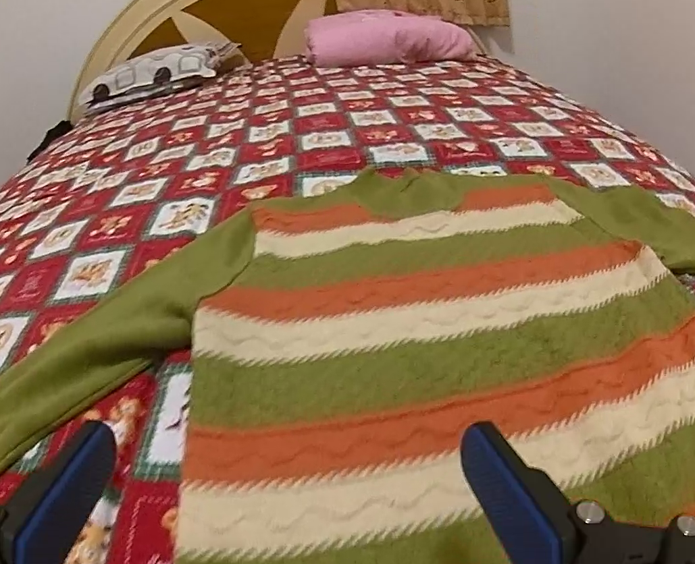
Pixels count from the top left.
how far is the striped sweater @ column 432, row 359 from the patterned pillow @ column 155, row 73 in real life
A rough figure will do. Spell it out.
One thousand four hundred sixty-five millimetres

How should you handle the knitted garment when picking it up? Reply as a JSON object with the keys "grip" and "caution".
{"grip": "gently pinch a fold of the fabric", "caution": "avoid snagging or stretching the knit"}

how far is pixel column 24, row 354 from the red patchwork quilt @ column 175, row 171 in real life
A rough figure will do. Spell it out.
Three hundred eighty-six millimetres

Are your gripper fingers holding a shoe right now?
No, no shoe is held.

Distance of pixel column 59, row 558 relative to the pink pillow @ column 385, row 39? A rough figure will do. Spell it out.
One thousand three hundred seventy millimetres

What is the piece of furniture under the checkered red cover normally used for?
Sleeping or resting on

